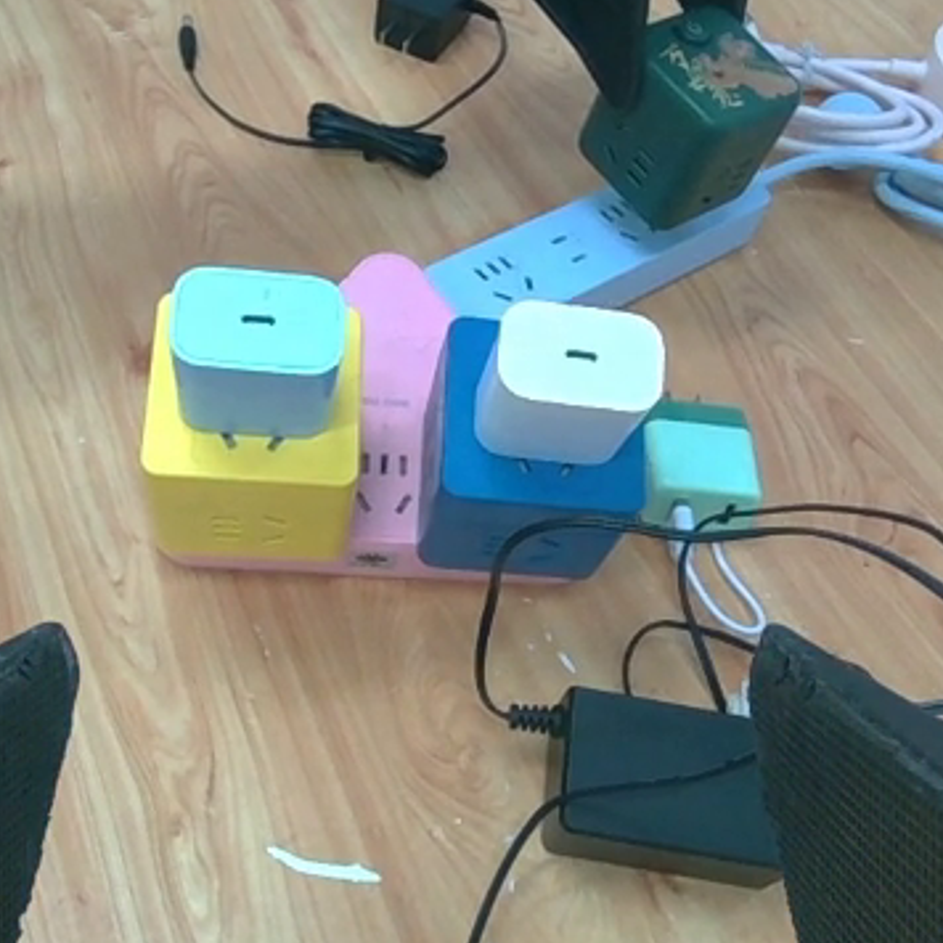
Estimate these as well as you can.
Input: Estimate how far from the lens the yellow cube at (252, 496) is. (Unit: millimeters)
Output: 316 millimeters
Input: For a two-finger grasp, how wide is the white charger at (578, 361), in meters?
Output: 0.045 meters
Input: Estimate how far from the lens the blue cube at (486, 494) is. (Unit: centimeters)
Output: 31.8 centimeters
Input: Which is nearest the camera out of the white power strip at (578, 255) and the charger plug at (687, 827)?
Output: the charger plug
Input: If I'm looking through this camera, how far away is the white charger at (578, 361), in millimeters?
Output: 288 millimeters
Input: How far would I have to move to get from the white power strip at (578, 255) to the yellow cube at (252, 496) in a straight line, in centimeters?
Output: 21.1 centimeters
